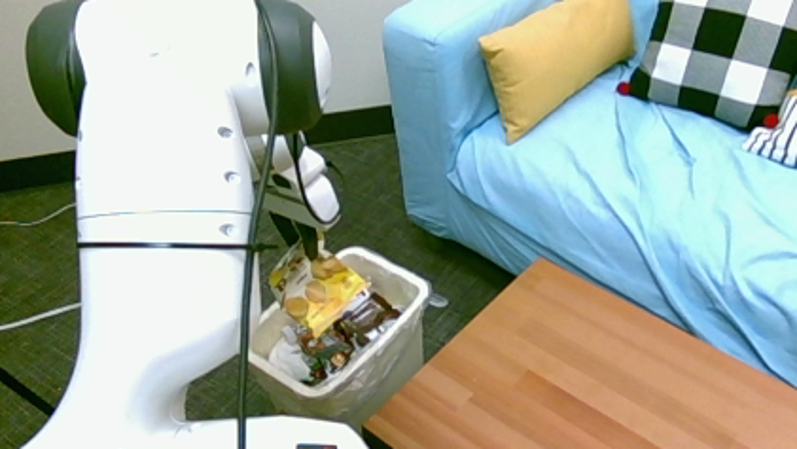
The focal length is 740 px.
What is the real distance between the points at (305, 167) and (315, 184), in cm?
2.9
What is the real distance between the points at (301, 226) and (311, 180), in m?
0.113
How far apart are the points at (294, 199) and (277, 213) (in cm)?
8.7
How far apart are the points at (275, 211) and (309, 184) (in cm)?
13.5
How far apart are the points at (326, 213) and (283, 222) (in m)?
0.126
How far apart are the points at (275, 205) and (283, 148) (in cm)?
21.1
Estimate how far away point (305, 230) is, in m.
1.170
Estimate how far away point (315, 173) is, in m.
1.058
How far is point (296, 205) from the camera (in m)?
1.102
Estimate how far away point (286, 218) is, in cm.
117.8
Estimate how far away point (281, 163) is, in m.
0.961
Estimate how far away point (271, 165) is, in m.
0.955
